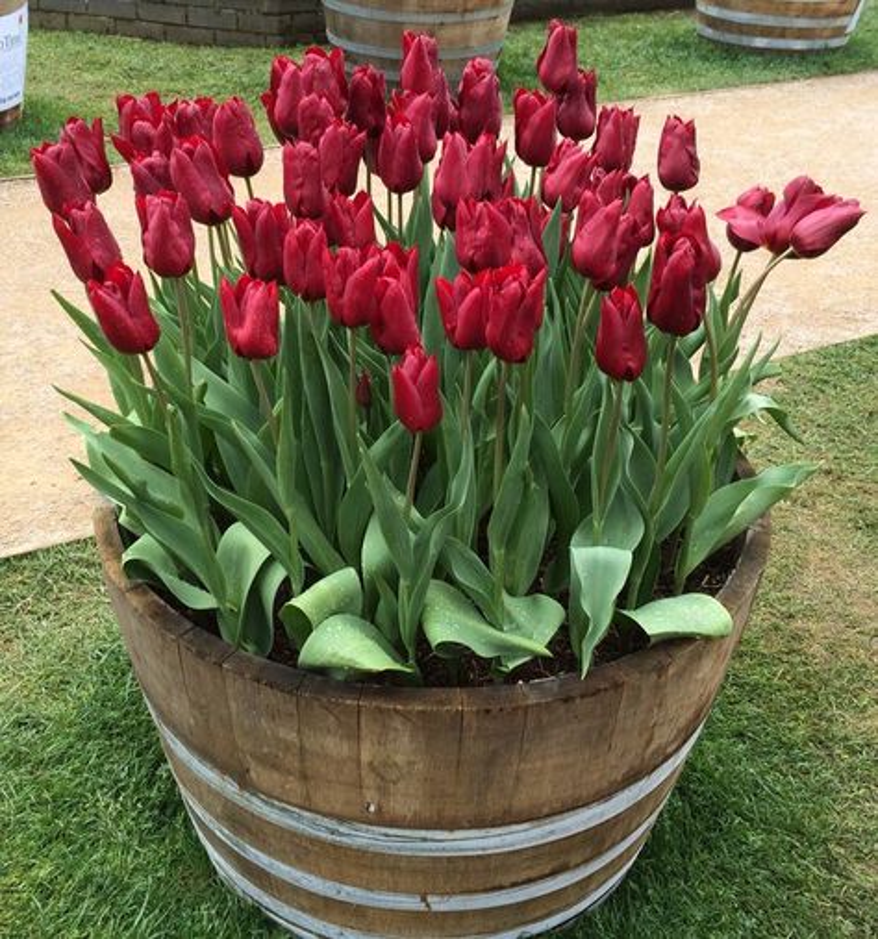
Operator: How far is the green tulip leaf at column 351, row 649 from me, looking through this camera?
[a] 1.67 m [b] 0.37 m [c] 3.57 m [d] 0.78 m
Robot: [a] 1.67 m
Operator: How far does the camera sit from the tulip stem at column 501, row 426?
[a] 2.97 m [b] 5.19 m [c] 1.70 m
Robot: [c] 1.70 m
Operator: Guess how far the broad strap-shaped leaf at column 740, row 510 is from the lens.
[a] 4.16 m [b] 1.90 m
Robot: [b] 1.90 m
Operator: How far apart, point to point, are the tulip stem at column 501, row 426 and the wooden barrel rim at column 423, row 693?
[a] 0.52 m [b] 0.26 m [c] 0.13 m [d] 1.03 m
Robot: [b] 0.26 m
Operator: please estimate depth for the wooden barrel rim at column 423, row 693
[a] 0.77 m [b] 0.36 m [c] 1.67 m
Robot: [c] 1.67 m
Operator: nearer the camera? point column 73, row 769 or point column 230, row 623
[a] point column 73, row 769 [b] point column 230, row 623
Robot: [b] point column 230, row 623
